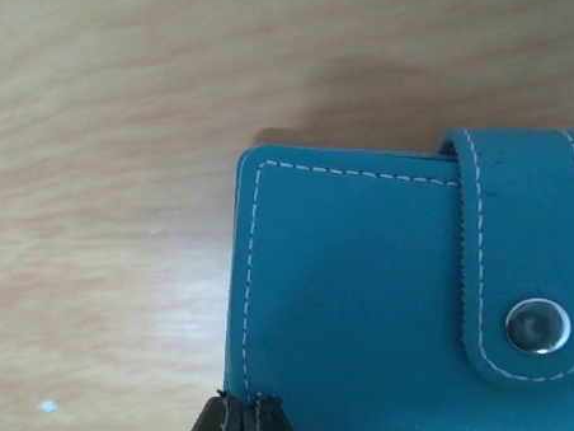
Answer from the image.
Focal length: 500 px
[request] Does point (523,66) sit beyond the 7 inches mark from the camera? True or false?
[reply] false
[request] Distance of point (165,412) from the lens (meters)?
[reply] roughly 0.145 meters
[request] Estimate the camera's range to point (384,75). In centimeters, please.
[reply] roughly 10.6 centimeters
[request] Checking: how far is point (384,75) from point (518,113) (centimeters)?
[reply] roughly 2.7 centimeters
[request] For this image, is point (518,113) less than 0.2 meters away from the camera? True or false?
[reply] true
